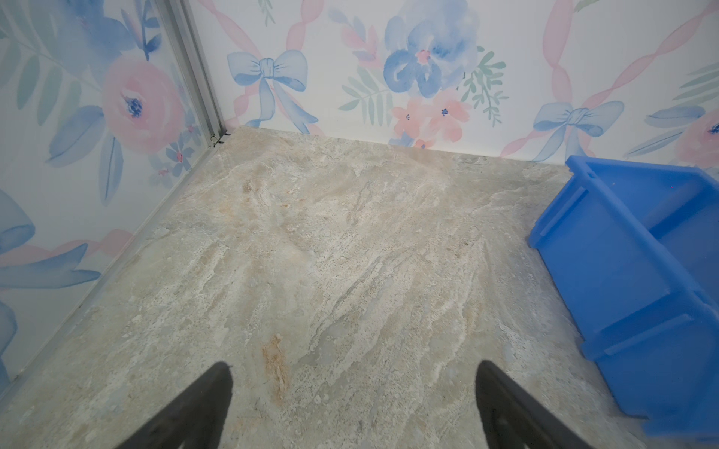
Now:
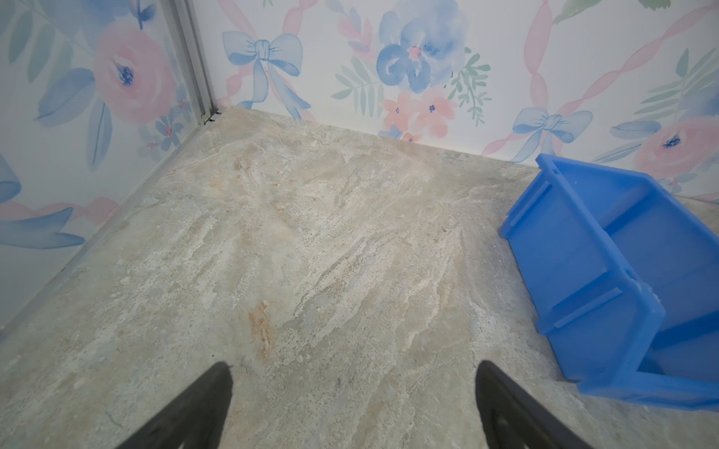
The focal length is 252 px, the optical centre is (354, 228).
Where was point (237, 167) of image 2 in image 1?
[246, 190]
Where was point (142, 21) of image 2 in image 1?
[148, 53]
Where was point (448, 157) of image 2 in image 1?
[464, 162]
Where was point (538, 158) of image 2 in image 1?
[569, 161]
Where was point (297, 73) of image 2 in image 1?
[302, 88]
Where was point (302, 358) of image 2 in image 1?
[320, 399]
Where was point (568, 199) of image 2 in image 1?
[609, 206]
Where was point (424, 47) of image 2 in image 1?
[433, 50]
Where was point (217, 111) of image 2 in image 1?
[226, 132]
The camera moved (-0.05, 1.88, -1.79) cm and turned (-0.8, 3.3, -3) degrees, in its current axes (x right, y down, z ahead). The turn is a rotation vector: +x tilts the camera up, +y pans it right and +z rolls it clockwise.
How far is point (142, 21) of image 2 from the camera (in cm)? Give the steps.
Same point in image 1: (148, 53)
Lens distortion: small, but non-square pixels can throw off triangulation
Estimated depth ≈ 35.4 cm
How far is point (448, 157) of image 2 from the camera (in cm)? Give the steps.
Same point in image 1: (464, 162)
Lens distortion: small
Corrected for the turn = (464, 162) rotated by (0.8, -3.3, 3) degrees = (451, 165)
Shift in y = 165 − 157 = 8 px, too small to triangulate
Estimated depth ≈ 49.1 cm
